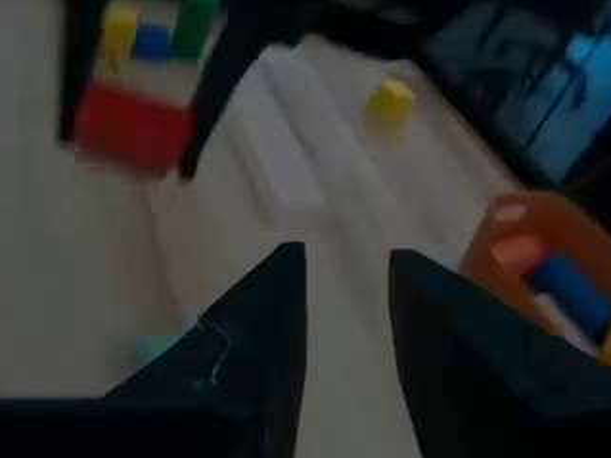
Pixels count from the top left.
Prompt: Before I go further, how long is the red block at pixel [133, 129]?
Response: 31 mm.

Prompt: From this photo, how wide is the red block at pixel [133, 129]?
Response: 19 mm.

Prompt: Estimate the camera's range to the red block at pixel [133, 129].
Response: 173 mm.

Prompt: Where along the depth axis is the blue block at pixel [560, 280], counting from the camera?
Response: 446 mm.

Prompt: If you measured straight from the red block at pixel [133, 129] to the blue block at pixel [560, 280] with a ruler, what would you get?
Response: 372 mm.

